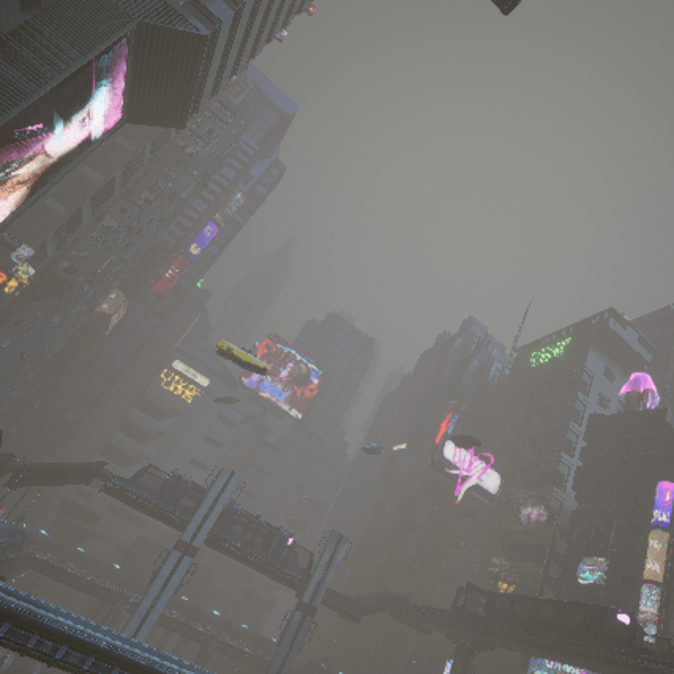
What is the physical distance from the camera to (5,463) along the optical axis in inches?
1833

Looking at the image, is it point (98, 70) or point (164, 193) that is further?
point (164, 193)

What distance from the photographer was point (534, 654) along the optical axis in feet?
143

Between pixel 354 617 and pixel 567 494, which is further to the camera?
pixel 567 494

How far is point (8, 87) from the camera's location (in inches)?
1184

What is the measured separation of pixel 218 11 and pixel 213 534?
4404 cm

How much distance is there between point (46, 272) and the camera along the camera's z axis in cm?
7493

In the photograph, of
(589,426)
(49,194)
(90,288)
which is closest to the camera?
(49,194)

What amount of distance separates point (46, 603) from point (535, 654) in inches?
1608

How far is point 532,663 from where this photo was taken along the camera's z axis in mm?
49694

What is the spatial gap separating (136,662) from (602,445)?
190ft

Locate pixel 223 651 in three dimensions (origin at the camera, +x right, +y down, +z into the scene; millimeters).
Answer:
(-15941, 45371, 70206)

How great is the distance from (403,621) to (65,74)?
6163 cm

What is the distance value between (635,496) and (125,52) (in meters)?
67.5

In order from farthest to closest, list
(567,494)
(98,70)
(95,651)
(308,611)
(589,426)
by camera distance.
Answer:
(567,494) → (589,426) → (308,611) → (98,70) → (95,651)

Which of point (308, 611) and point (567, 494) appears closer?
point (308, 611)

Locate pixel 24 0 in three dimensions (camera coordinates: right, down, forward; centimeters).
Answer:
(-1650, -1780, 3174)

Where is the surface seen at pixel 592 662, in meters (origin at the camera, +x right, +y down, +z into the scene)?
(20.49, 26.09, 35.67)

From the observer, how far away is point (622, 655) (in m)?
33.1

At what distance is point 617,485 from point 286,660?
138 ft

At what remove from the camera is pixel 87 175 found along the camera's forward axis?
63507 millimetres

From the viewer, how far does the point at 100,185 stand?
63.8m

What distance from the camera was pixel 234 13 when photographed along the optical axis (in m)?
39.6
